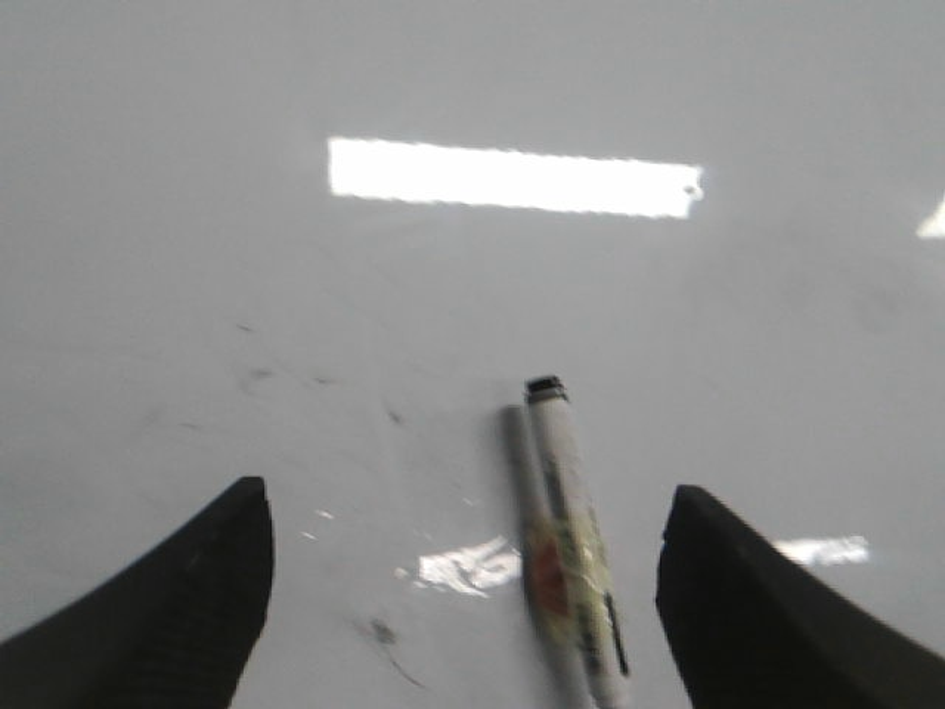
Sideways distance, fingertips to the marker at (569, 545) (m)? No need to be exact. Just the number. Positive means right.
0.04
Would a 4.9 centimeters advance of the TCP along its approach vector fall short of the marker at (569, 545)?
Yes
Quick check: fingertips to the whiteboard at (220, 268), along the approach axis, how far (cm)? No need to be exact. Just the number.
15
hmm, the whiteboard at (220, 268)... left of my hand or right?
left
